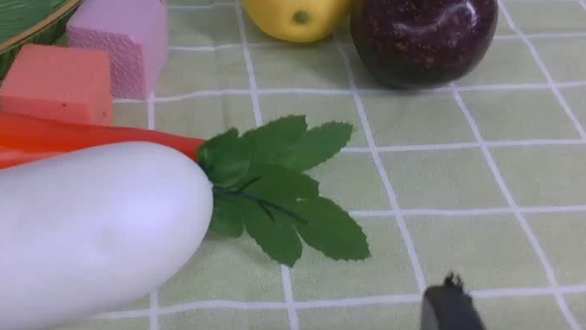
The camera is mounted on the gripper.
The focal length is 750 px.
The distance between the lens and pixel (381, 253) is two hundred eighty-five millimetres.
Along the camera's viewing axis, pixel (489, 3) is three hundred thirty-one millimetres out.
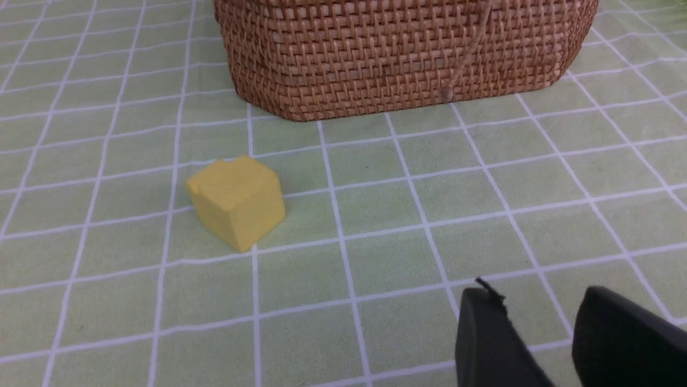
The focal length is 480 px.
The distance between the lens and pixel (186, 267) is two hundred fifty-eight millimetres.
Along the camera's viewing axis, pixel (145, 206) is two hundred ninety millimetres out.
